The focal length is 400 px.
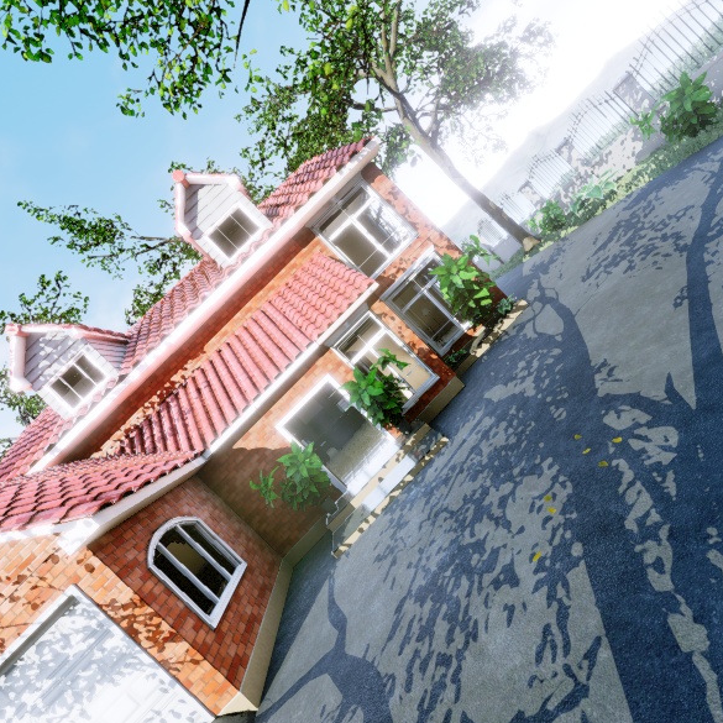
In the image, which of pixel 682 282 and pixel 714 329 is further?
pixel 682 282

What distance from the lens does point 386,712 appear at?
3.37 metres

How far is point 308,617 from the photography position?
20.6 feet

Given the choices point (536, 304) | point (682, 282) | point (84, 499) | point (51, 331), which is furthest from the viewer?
point (51, 331)

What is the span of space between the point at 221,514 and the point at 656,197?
1211 cm

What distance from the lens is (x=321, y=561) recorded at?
7871 millimetres

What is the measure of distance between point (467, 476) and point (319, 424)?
51.3 feet

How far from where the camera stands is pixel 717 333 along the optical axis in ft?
12.3

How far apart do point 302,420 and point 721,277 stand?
18.6 m

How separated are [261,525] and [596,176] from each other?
16.9 m

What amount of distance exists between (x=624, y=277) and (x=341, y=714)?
24.2 feet

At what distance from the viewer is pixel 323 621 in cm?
573

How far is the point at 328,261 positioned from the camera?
426 inches

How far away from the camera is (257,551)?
8470 mm

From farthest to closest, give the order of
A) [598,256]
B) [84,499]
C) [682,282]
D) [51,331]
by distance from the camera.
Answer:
[51,331] > [598,256] > [84,499] > [682,282]

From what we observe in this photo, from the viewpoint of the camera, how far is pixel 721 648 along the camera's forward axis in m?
1.92

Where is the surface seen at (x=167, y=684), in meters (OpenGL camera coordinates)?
(-2.52, -4.18, -5.16)

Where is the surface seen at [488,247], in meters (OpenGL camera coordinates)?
(8.09, 7.24, -24.98)

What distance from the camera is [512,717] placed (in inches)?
97.5

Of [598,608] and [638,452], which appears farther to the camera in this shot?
[638,452]

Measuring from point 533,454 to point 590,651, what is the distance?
2469 millimetres

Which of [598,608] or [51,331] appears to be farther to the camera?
[51,331]

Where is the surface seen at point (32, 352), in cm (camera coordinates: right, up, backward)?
(-903, 25, -1103)
